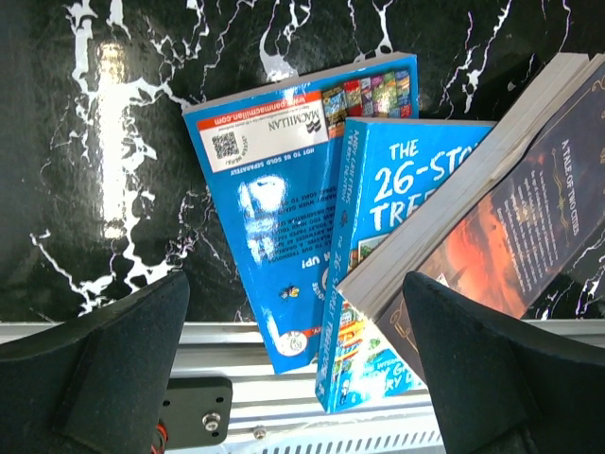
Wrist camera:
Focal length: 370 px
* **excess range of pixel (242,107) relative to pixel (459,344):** 3.6in
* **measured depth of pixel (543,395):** 2.6in
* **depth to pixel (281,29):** 7.8in
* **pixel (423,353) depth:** 5.1in
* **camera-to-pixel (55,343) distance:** 3.0in
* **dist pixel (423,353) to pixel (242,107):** 5.6in
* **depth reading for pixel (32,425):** 2.5in
